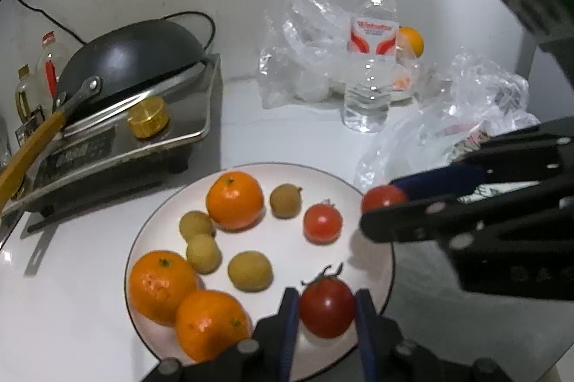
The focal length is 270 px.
The longans at 250,271 is roughly 2.7 centimeters across.
Of the longans at 250,271 and the plate at 162,232, the more distant from the viewpoint is the plate.
Between the stemmed tomato at 326,307 and the mandarins at 235,199, the one that lies farther from the camera is the mandarins.
